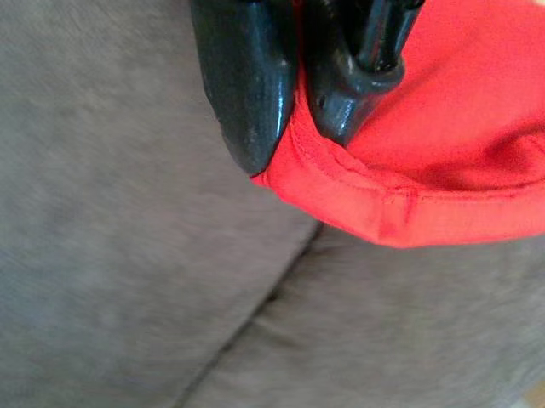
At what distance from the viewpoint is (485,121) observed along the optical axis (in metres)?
0.116

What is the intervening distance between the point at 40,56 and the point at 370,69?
227 millimetres

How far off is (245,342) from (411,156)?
0.288m

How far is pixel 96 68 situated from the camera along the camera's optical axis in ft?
0.719

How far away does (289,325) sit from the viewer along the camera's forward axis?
1.024 feet

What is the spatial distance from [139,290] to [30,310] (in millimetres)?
83

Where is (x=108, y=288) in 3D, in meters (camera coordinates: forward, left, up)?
(0.284, 0.140, -0.072)

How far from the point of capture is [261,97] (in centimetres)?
6.2

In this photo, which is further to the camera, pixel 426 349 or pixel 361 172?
pixel 426 349

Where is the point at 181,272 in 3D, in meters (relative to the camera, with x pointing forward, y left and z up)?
(0.301, 0.082, -0.062)

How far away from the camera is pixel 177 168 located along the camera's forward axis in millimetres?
260

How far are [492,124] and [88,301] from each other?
1.008 ft

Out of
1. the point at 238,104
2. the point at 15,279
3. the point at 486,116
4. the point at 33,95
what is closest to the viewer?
the point at 238,104

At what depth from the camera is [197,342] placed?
14.24 inches

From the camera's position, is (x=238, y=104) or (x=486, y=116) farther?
(x=486, y=116)

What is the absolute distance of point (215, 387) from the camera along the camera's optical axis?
353mm

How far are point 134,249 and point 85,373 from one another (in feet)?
0.513

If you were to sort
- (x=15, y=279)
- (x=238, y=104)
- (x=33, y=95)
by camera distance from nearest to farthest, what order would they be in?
(x=238, y=104), (x=33, y=95), (x=15, y=279)

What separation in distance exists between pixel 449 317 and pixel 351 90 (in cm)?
27.4

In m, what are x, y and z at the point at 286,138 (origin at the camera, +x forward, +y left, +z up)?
(0.067, -0.002, 0.013)

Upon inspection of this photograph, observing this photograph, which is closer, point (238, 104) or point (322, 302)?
point (238, 104)

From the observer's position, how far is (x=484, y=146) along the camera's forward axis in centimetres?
11.1

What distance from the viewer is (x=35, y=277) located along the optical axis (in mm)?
258
